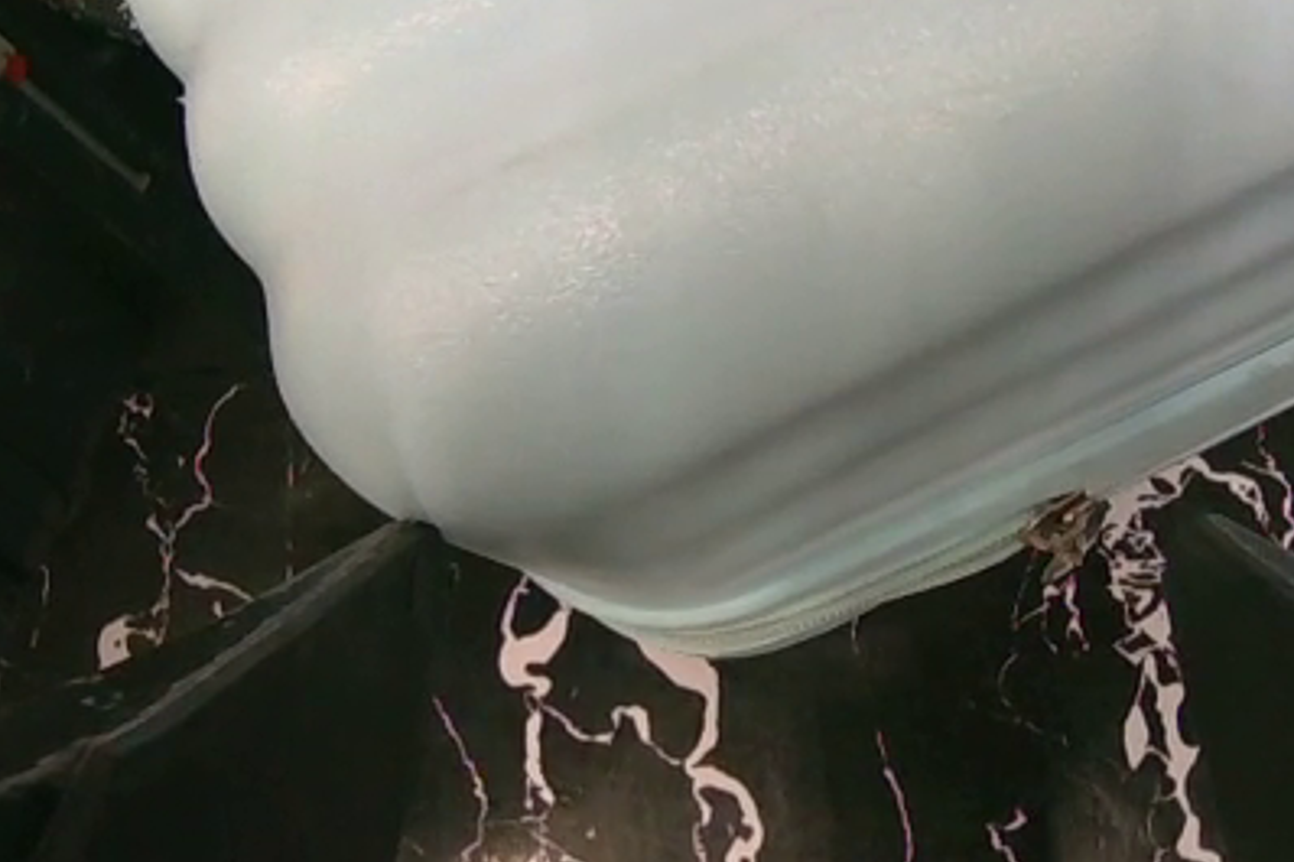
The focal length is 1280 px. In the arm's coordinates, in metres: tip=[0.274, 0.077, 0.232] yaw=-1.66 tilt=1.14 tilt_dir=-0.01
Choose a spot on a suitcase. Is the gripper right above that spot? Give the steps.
Suitcase: pixel (824, 73)
Going straight down, the gripper lands at: (928, 650)
Offset right in the picture ≈ 0.009 m (measured in the arm's xy plane; from this camera angle, the point appears left of the landing spot)
Offset up in the picture ≈ 0.042 m
Picture right, in the arm's axes = (cos(yaw), sin(yaw)) = (cos(-1.66), sin(-1.66)) = (-0.089, -0.996)
Picture up, in the arm's axes = (-sin(yaw), cos(yaw)) = (0.996, -0.089)
Move = offset right * picture right + offset up * picture up = 0.009 * (-0.089, -0.996) + 0.042 * (0.996, -0.089) = (0.041, -0.013) m
Goal = tip + move = (0.274, 0.077) + (0.041, -0.013) = (0.315, 0.064) m
Distance to move = sqrt(0.041^2 + (-0.013)^2) = 0.043 m
Lined up (within 0.02 m)? 0.043 >= 0.02, so no
